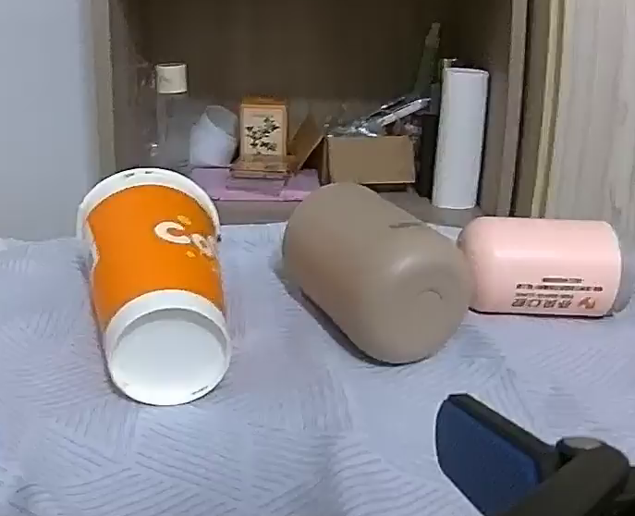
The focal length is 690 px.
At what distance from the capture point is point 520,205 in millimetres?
812

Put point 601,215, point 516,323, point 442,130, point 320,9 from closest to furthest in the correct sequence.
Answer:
point 516,323 → point 601,215 → point 442,130 → point 320,9

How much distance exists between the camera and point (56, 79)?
3.490ft

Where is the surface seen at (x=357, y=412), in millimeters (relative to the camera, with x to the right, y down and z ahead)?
(20, 74, 326)

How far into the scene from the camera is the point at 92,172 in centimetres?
112.8

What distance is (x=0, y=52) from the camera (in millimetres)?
1036

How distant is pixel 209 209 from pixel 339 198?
0.08m

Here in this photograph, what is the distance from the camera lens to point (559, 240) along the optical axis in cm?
41.5

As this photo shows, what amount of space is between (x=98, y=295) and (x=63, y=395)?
0.05 meters

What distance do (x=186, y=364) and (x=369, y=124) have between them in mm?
689

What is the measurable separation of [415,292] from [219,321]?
10.2 cm

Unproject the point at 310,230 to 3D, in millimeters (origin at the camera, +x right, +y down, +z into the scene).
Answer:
(-4, -16, 401)

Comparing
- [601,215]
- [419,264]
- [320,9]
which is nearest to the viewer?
[419,264]

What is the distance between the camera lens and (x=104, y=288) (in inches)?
13.15

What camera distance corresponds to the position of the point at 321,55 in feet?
3.31

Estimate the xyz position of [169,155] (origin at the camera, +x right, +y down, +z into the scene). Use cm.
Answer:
(-20.3, -14.2, 93.2)

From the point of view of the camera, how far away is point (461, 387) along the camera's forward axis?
35.5 cm

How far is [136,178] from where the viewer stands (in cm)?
40.0

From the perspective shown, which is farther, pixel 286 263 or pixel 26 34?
pixel 26 34

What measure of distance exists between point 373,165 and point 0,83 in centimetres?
65.1

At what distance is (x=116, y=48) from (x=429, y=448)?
0.62 metres

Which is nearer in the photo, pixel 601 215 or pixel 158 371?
pixel 158 371

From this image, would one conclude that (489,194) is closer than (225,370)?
No
